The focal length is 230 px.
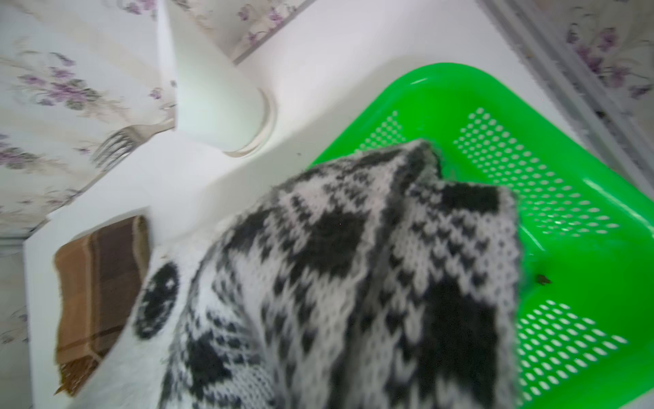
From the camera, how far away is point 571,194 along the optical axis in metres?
0.18

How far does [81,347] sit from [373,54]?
2.325 ft

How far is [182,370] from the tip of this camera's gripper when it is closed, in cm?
8.0

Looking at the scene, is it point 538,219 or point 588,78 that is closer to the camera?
point 538,219

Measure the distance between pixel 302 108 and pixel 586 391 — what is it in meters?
0.40

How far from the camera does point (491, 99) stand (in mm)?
192

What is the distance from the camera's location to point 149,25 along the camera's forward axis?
14.43 inches

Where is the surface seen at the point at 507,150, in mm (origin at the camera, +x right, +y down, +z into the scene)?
(159, -44, 203)

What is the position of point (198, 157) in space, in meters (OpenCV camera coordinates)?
(-0.240, -0.080, 0.425)

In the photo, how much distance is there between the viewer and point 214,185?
0.40m

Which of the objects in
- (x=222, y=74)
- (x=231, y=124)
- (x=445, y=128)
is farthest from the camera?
(x=231, y=124)

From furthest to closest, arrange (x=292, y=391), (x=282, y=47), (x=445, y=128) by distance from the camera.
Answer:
(x=282, y=47), (x=445, y=128), (x=292, y=391)

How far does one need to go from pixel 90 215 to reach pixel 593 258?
0.84m

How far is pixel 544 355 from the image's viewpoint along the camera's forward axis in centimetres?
19.3

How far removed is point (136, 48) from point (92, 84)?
0.10 meters

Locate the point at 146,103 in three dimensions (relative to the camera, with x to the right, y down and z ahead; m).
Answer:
(-0.370, -0.189, 0.465)

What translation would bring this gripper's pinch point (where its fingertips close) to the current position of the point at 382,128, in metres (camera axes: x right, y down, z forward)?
(0.056, -0.123, 0.143)

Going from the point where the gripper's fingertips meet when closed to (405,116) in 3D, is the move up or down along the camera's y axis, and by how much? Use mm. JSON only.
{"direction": "up", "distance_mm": 135}

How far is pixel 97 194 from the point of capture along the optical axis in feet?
1.72

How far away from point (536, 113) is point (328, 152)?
17.4 cm

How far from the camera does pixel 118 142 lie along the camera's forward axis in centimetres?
26.5

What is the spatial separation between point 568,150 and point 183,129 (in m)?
0.37

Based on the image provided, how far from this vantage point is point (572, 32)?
284 mm

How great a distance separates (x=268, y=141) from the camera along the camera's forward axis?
1.228ft

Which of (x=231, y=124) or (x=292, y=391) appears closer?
(x=292, y=391)

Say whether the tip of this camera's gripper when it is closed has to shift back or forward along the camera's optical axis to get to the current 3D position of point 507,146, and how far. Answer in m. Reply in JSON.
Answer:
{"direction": "forward", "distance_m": 0.106}

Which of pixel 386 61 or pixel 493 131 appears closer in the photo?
pixel 493 131
